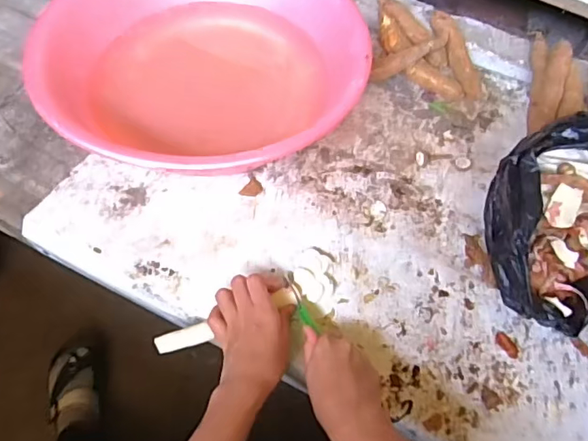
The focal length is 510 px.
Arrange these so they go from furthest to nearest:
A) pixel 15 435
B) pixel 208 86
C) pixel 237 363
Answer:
pixel 15 435 > pixel 208 86 > pixel 237 363

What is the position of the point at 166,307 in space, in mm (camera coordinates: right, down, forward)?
(-138, 92, 591)

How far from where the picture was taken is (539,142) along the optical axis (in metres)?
0.547

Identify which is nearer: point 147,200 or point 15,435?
point 147,200

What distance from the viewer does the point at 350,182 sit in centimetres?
66.4

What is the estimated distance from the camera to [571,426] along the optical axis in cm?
52.5

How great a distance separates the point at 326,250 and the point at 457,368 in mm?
189

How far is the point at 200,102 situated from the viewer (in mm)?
709

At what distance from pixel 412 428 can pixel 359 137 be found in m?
0.364

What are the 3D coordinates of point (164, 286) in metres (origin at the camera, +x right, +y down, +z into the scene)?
(-0.142, 0.069, 0.592)

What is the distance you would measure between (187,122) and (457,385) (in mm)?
467

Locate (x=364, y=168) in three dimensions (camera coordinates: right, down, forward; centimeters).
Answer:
(9.8, -7.3, 67.7)

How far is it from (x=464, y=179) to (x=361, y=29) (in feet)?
0.798

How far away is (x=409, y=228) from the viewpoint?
63.2cm

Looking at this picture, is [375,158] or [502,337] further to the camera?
[375,158]

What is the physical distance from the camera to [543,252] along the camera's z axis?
56.3cm

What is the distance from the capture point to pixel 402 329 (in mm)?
569

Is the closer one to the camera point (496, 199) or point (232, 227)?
point (496, 199)

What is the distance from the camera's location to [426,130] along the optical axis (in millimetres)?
710

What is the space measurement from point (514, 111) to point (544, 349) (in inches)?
13.98

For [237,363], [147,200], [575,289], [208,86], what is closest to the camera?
[237,363]

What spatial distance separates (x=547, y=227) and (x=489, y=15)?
3.913 feet

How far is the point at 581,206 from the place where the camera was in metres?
0.559
